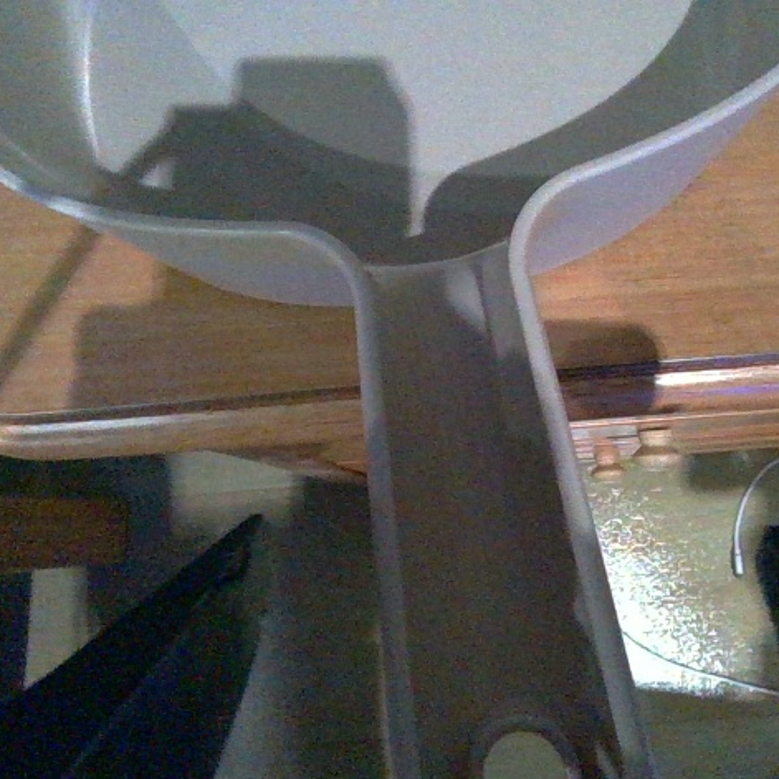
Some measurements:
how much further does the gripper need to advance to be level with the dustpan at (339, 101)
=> Close to 0.134 m.
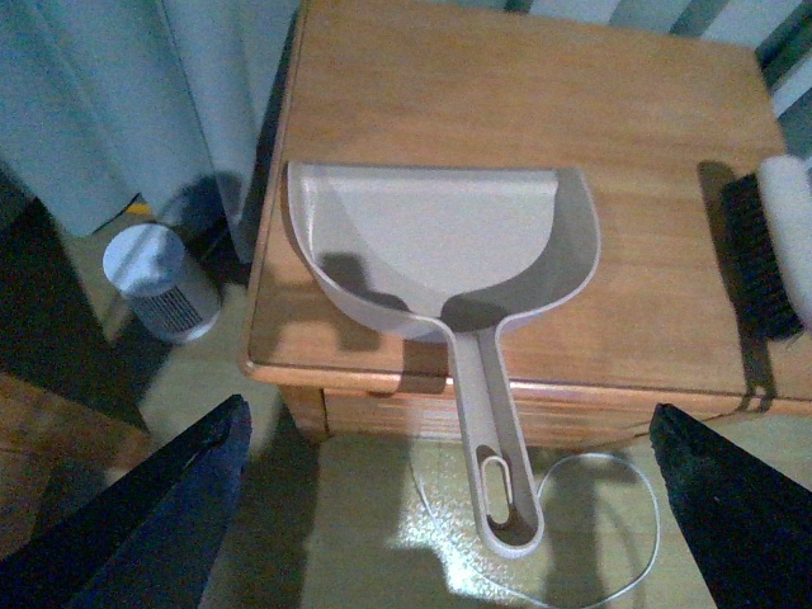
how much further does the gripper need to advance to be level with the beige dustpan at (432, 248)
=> Close to 0.288 m.
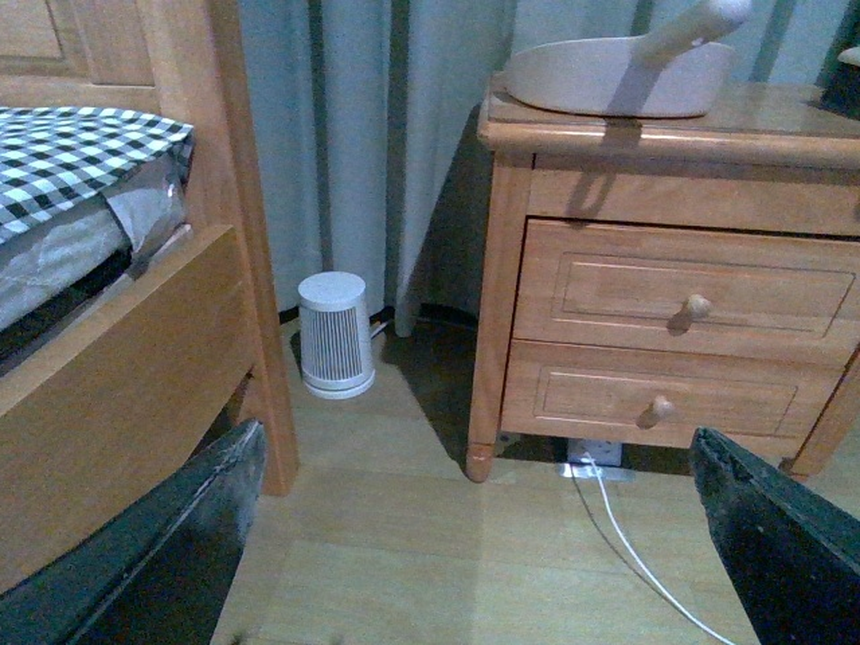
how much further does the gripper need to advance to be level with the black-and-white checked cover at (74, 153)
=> Close to 0.304 m.
